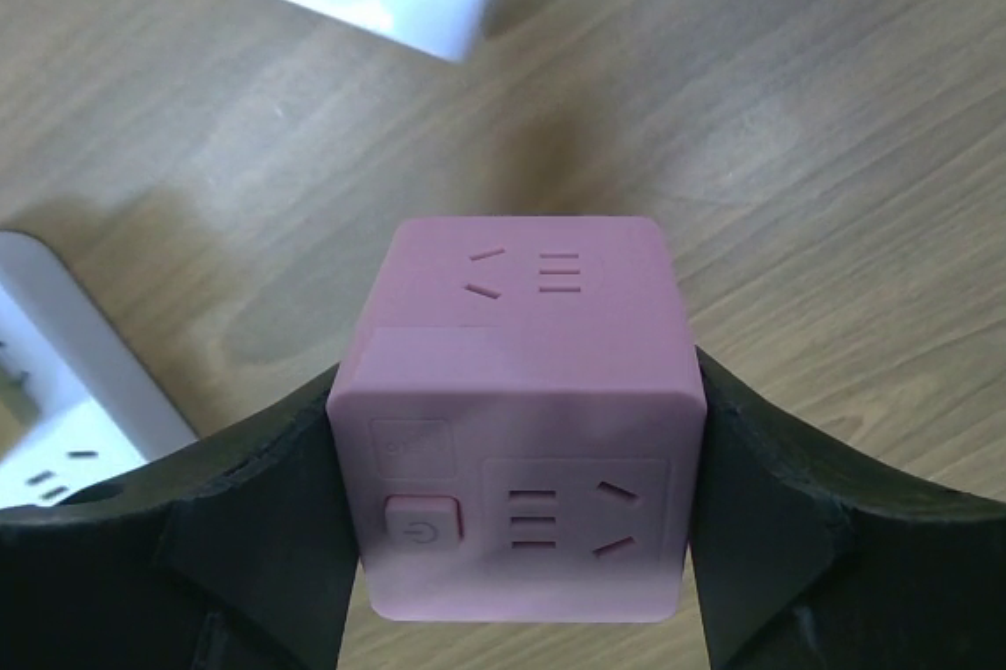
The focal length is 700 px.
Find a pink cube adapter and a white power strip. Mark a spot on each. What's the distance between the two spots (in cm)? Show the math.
Pink cube adapter: at (519, 400), depth: about 9.9 cm
White power strip: at (78, 412), depth: about 20.5 cm
Difference in the image plane: about 13.8 cm
Depth difference = 20.5 - 9.9 = 10.6 cm
Straight-line distance = sqrt(difference in the image plane^2 + depth difference^2) = sqrt(13.8^2 + 10.6^2) = 17.4 cm
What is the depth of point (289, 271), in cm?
22.2
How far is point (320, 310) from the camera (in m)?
0.227
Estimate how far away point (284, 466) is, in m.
0.092
